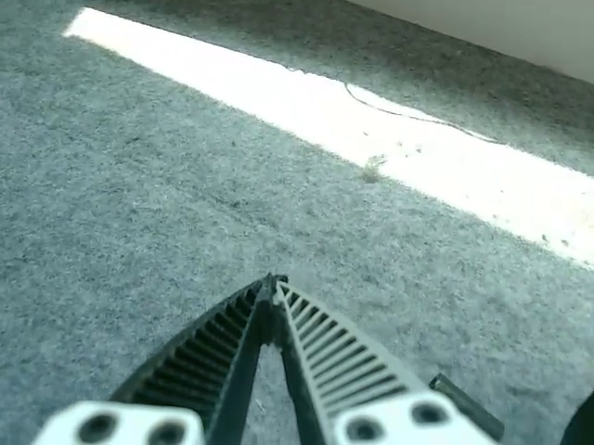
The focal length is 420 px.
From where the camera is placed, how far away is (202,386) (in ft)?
0.287

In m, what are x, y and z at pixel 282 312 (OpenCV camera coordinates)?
(-0.004, 0.025, 0.116)

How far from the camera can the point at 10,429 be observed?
17.7 centimetres

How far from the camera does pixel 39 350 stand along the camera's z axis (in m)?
0.198

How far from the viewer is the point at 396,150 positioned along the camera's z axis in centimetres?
30.7

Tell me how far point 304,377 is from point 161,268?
0.521 feet

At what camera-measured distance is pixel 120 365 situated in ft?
0.650

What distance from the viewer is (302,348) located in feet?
0.327

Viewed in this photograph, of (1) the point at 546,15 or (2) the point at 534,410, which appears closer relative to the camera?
(2) the point at 534,410

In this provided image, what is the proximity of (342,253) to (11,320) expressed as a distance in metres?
0.175

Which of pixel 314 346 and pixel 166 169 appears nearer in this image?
pixel 314 346

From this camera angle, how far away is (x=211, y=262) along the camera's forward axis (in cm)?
23.6

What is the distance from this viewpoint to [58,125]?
0.940 ft

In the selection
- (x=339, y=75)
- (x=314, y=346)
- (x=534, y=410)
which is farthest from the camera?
(x=339, y=75)

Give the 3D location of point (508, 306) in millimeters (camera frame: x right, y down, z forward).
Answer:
(120, 48, 239)

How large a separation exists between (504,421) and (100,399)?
0.189 meters

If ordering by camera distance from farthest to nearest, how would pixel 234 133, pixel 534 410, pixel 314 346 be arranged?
1. pixel 234 133
2. pixel 534 410
3. pixel 314 346

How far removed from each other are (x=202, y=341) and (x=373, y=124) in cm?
25.8

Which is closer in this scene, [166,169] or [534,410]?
[534,410]

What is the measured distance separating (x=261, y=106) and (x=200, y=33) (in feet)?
0.355

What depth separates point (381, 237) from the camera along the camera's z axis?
258 millimetres

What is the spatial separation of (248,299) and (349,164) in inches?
7.47

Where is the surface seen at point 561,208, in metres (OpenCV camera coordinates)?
(0.183, -0.009, 0.290)
